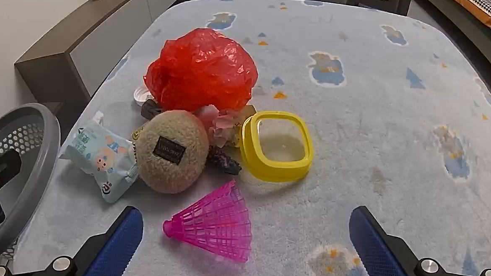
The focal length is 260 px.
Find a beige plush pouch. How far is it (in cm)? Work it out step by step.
Pixel: (172, 154)
Edges: (171, 110), (171, 193)
Span in the image = 193 - 110 = 83 px
True span ~ 7.2 cm
Distance = focal length * true span / span in the image = 260 * 7.2 / 83 = 22.6 cm
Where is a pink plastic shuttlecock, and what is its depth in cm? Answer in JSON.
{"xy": [216, 223], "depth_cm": 20.6}
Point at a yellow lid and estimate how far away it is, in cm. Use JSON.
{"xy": [276, 147], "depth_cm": 26.5}
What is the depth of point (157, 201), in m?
0.230
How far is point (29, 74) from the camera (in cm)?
64.6
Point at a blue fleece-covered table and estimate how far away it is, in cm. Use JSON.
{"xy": [371, 110], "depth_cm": 29.6}
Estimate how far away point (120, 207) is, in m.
0.226
